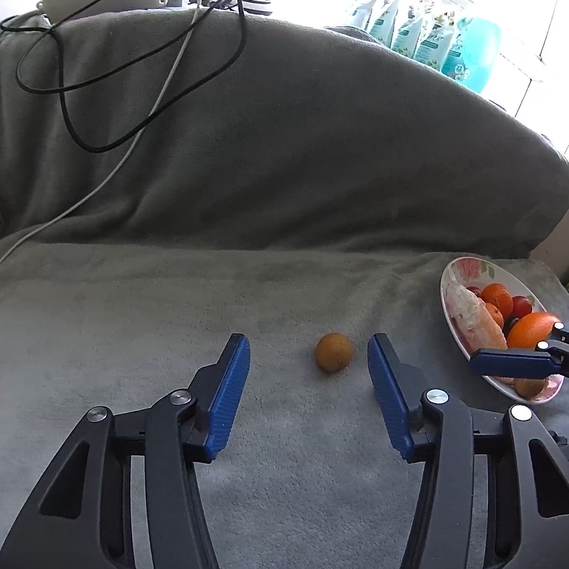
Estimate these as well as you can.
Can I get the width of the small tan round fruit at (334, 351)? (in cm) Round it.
About 3cm

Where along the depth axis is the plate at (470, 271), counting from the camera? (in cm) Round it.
About 29cm

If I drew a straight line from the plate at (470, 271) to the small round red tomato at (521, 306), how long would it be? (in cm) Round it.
About 7cm

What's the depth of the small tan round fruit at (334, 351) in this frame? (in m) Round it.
About 0.19m

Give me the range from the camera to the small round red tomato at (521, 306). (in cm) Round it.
About 26cm

